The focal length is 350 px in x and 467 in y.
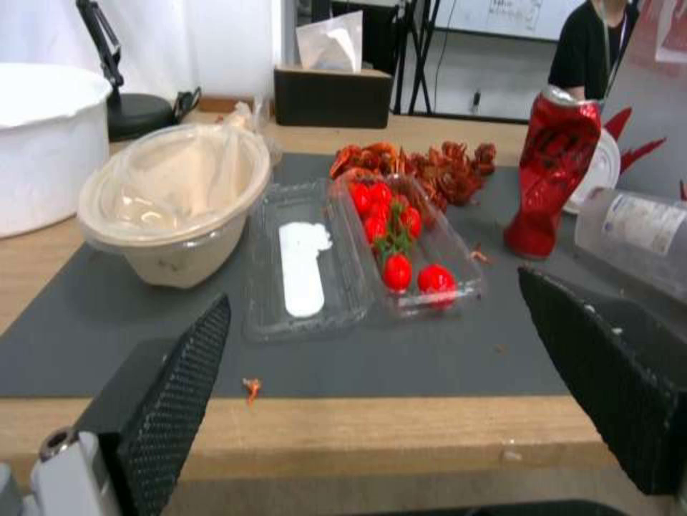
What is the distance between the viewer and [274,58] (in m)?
0.71

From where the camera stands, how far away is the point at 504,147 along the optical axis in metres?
0.68

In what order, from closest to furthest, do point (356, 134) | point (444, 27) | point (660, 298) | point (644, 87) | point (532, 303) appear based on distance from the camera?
point (532, 303) → point (660, 298) → point (644, 87) → point (356, 134) → point (444, 27)

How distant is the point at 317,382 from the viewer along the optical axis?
24.9cm

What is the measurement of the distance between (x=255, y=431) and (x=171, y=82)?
696 mm

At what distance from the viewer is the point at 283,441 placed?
216mm

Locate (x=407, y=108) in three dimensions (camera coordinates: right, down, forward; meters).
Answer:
(0.493, -0.859, 2.611)

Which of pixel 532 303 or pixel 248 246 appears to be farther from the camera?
pixel 248 246

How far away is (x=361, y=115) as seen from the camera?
0.69 metres

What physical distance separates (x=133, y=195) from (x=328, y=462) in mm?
236

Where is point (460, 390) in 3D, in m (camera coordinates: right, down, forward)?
(0.085, 0.070, 0.250)

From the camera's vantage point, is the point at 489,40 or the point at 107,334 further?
the point at 489,40

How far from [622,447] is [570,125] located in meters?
0.33

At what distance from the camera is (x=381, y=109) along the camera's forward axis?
693mm

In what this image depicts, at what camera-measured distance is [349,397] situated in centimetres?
24.1

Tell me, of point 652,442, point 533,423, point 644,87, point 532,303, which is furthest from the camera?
point 644,87

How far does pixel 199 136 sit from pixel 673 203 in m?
0.49

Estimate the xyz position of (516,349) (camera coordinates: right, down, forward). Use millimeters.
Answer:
(141, 54, 280)

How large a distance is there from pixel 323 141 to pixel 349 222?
0.30 metres

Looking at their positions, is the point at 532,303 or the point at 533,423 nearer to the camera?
the point at 532,303

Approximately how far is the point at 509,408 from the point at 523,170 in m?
0.22

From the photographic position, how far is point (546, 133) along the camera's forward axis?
34.5cm

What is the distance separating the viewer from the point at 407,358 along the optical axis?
10.61 inches
